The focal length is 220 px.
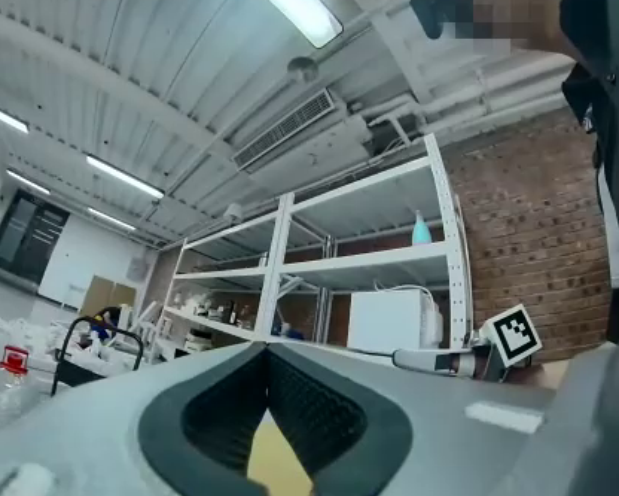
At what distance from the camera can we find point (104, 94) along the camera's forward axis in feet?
4.778

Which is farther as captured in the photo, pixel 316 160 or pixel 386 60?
pixel 316 160

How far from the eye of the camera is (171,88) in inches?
60.66

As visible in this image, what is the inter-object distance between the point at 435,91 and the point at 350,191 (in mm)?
1279

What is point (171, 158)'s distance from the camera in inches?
98.92

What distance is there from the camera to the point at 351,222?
5.278 feet

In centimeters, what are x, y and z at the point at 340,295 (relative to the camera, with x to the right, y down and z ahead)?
(23.7, 36.4, 173.8)

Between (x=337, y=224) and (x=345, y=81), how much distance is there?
1154mm

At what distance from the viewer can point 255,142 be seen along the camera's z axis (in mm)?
1961

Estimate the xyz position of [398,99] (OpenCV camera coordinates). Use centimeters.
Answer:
(70.8, -109.5, 149.0)

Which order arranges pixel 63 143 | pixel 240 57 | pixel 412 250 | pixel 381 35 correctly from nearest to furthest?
pixel 412 250
pixel 381 35
pixel 240 57
pixel 63 143

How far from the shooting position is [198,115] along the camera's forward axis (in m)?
1.886

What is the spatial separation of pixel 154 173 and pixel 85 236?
3635 mm

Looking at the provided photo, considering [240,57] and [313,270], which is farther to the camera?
[240,57]

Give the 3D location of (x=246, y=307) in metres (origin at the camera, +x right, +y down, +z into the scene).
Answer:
(-0.683, 0.670, 2.386)

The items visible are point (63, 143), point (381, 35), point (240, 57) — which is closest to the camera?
point (381, 35)

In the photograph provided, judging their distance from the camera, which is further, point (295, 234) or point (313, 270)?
point (295, 234)

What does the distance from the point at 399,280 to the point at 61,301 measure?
273.10 inches

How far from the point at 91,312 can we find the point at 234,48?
654.0 cm

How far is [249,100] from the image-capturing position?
174.7cm

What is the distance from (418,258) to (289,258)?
1.526m

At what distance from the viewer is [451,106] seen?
1384mm

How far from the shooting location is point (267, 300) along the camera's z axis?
4.301 feet
